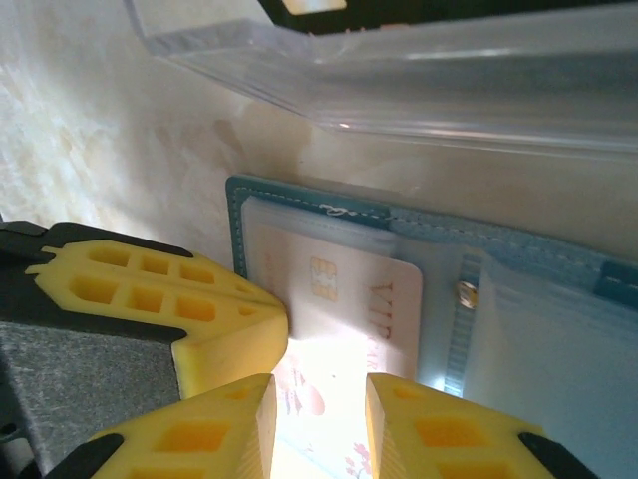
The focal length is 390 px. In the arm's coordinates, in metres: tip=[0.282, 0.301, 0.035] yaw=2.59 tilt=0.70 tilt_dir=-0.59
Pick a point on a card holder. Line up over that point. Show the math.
Card holder: at (552, 358)
Spot straight below the gripper: (361, 356)
Offset right in the picture ≈ 0.041 m
Offset up in the picture ≈ 0.018 m
Picture right, in the arm's axes = (cos(yaw), sin(yaw)) = (cos(2.59), sin(2.59)) = (-0.852, 0.524)
Picture up, in the arm's axes = (-sin(yaw), cos(yaw)) = (-0.524, -0.852)
Move = offset right * picture right + offset up * picture up = 0.041 * (-0.852, 0.524) + 0.018 * (-0.524, -0.852) = (-0.044, 0.006) m
New position = tip + move = (0.282, 0.301) + (-0.044, 0.006) = (0.238, 0.307) m
Distance to move = sqrt((-0.044)^2 + 0.006^2) = 0.044 m
Lined up before moving (within 0.02 m)? 0.044 >= 0.02, so no
